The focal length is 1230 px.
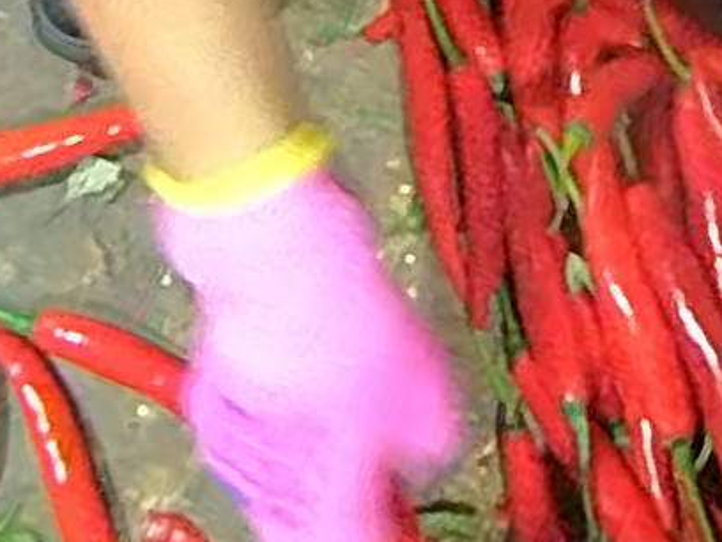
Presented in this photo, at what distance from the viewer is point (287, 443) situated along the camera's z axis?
387 mm

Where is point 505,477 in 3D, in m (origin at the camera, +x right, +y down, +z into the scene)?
(0.059, 0.084, 0.519)

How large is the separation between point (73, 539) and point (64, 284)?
0.107 m

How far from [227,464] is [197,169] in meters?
0.102

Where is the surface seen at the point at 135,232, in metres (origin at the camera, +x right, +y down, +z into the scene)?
(-0.101, -0.017, 0.548)

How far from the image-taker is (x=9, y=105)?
1.832 feet

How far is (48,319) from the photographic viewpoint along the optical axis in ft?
1.742

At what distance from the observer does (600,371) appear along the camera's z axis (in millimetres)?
510

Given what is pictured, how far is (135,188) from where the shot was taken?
0.551m

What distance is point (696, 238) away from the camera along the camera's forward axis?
52.1 cm

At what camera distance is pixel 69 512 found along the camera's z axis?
51.0 centimetres

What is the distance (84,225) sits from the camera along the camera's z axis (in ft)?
1.795

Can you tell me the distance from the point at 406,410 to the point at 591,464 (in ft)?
0.492

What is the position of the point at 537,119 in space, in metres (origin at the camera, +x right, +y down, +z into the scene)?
(0.077, -0.066, 0.534)

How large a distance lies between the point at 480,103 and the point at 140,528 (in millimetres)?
231

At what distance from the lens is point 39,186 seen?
553 millimetres
